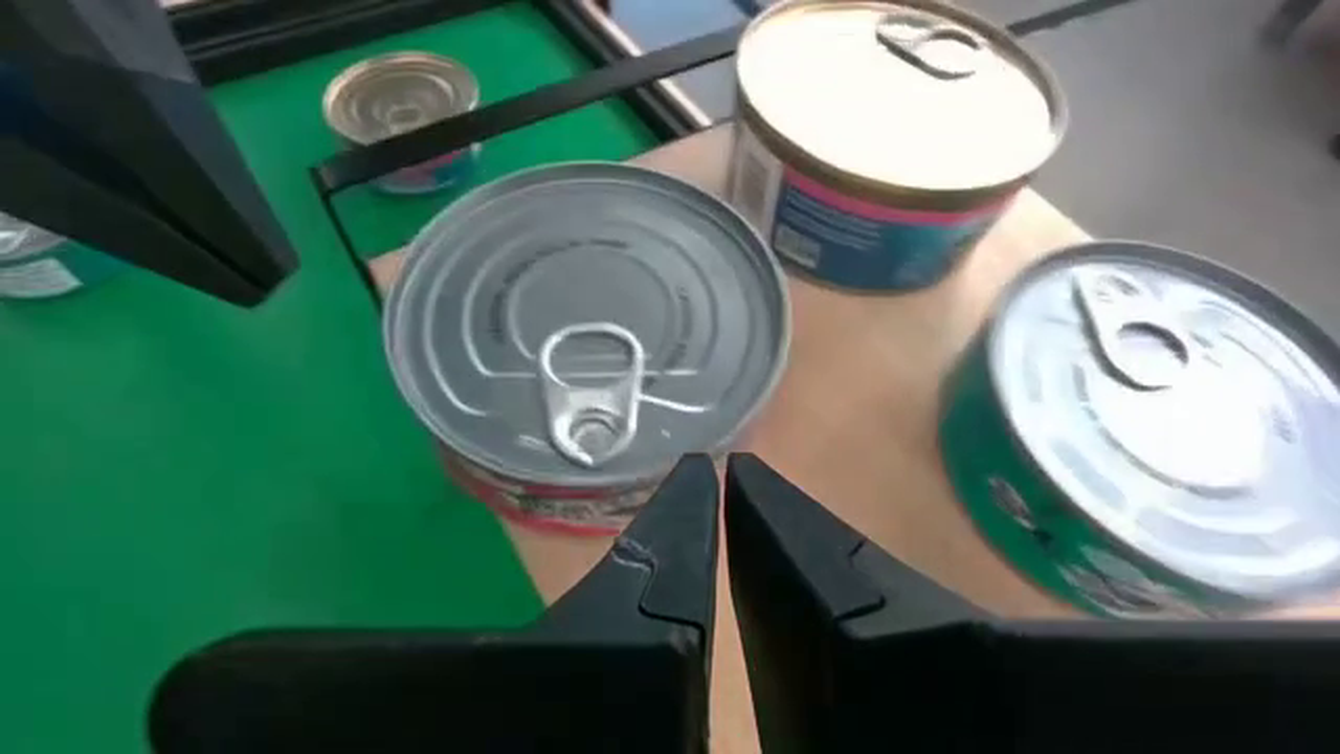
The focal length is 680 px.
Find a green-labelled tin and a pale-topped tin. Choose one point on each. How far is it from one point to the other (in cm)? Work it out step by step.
Green-labelled tin: at (1142, 419), depth ≈ 14.0 cm
Pale-topped tin: at (901, 126), depth ≈ 17.0 cm
Offset in the image plane ≈ 8.2 cm
Depth offset = 17.0 - 14.0 = 3.0 cm
Distance = √(offset in the image plane² + depth offset²) = √(8.2² + 3.0²) = 8.7 cm
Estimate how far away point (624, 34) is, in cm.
48.9
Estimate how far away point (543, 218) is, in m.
0.156
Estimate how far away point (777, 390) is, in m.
0.174
